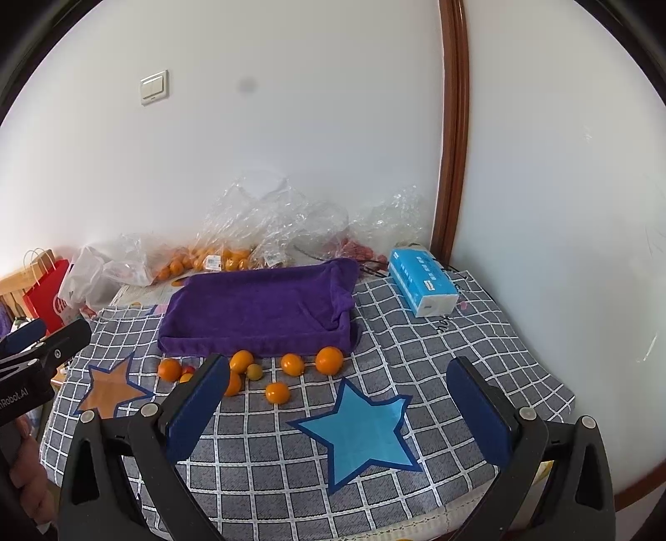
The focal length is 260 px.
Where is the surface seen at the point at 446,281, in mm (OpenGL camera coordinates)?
(205, 3, -456)

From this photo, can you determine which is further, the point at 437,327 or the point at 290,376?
the point at 437,327

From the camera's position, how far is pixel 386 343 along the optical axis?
0.407m

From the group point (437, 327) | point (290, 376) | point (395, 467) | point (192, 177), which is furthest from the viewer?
point (192, 177)

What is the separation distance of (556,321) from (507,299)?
0.503ft

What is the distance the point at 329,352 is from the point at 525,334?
1.388 ft

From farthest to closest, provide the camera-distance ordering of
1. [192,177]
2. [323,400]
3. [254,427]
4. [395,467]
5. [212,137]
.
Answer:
[192,177] > [212,137] > [323,400] > [254,427] > [395,467]

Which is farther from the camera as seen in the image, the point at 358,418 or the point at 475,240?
the point at 475,240

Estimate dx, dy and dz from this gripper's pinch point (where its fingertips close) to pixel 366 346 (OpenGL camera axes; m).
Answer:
(0.045, -0.063, -0.271)

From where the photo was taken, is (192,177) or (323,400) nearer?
(323,400)

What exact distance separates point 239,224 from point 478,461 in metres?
0.659

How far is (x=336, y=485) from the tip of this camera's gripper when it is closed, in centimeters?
21.8

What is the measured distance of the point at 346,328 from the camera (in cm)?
39.5

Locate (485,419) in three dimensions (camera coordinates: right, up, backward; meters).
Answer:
(0.052, -0.047, -0.070)

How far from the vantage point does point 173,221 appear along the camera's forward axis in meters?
0.598

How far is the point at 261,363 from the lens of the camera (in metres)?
0.379

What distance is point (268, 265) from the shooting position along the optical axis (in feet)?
1.890

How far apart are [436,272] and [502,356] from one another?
207 millimetres

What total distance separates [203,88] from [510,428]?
0.742 metres

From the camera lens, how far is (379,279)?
1.800 ft

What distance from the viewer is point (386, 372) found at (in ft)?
1.146

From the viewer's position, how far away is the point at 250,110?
1.600 ft

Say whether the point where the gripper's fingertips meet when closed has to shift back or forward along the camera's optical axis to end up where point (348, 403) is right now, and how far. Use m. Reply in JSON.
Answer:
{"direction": "forward", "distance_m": 0.193}

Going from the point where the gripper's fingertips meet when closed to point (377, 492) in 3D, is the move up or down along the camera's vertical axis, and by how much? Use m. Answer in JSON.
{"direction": "down", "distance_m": 0.201}

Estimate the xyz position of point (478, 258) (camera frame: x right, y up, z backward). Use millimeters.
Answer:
(367, 66, -596)

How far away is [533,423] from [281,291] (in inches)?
19.98

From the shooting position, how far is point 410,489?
8.56 inches
